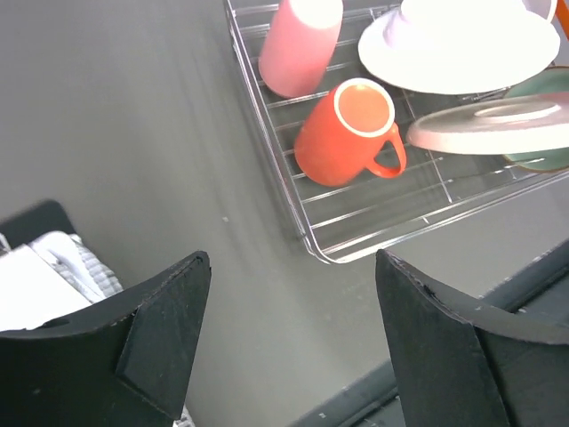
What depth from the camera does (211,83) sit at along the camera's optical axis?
0.417 meters

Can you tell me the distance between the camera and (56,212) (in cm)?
35.3

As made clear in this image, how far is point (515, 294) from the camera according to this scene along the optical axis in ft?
1.491

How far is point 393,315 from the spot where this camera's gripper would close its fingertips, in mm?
48

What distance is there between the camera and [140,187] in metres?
0.376

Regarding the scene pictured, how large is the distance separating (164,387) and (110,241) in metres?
0.302

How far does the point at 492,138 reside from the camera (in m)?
0.280

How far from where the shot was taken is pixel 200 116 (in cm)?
40.6

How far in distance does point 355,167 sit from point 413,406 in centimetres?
27.1

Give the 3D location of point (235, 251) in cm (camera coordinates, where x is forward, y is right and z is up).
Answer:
(38.4, -5.9, -4.1)

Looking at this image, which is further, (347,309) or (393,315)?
(347,309)

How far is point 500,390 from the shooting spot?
60 mm

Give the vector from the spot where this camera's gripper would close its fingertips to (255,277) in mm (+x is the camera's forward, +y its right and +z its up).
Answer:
(234, -38, -50)

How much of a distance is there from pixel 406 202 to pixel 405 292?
13.89 inches

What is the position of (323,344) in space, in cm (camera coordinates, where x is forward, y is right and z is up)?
(38.4, 3.8, -14.5)

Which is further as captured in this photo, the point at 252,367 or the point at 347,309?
the point at 347,309

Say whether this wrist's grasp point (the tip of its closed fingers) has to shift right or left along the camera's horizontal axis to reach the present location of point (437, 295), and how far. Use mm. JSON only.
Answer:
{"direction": "right", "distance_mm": 39}

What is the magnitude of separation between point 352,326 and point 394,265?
29.6cm

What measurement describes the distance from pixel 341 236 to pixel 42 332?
1.199 feet

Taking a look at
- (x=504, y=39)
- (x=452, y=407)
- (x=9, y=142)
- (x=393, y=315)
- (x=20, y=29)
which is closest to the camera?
(x=452, y=407)

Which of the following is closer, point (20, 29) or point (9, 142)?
point (9, 142)

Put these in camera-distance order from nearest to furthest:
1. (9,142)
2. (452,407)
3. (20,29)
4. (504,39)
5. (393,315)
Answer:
(452,407) < (393,315) < (504,39) < (9,142) < (20,29)

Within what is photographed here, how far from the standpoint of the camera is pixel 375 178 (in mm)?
438

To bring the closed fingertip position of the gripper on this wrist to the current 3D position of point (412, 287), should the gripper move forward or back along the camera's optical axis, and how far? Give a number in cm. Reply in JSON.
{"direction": "back", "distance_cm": 4.8}

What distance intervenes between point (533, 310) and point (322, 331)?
286mm

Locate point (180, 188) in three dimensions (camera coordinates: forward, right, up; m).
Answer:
(0.385, -0.121, 0.029)

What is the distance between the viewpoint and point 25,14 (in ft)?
1.270
